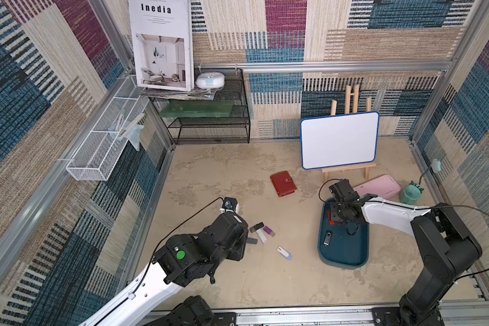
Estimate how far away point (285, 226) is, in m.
0.949
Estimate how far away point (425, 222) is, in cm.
49.9
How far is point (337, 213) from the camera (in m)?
0.866
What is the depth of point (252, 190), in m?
1.057
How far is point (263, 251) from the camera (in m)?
0.897
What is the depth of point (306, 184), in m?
1.072
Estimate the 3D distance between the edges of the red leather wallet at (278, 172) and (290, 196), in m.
0.119
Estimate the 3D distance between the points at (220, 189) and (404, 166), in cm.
80.7
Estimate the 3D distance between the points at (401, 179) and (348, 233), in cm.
41.9
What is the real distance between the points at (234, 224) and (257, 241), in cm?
43.4
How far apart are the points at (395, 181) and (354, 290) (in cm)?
46.9
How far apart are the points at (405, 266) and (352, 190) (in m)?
0.340
